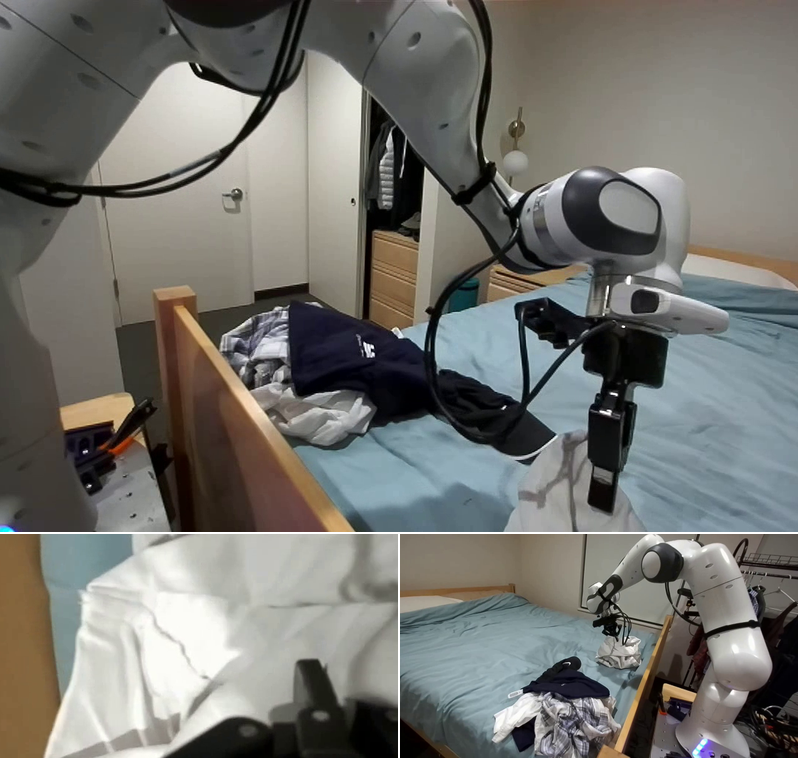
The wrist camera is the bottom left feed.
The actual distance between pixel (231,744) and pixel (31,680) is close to 0.31 m.
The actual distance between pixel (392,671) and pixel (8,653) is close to 0.30 m.
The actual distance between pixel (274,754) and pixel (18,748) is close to 0.33 m.
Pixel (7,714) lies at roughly 0.39 m from the camera.
